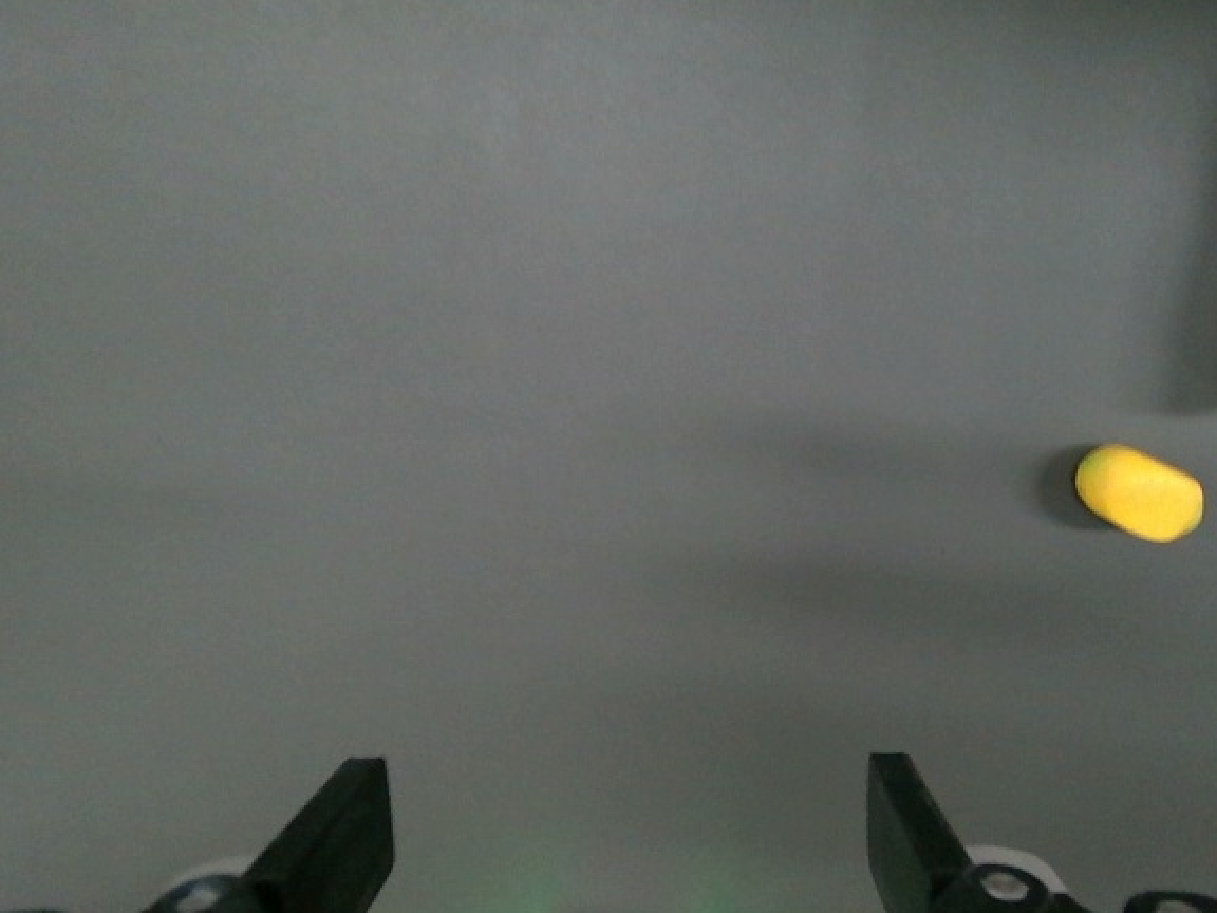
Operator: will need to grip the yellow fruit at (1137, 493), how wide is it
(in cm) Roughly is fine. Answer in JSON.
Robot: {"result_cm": 5}
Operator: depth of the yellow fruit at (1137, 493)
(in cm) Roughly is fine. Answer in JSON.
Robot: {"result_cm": 51}
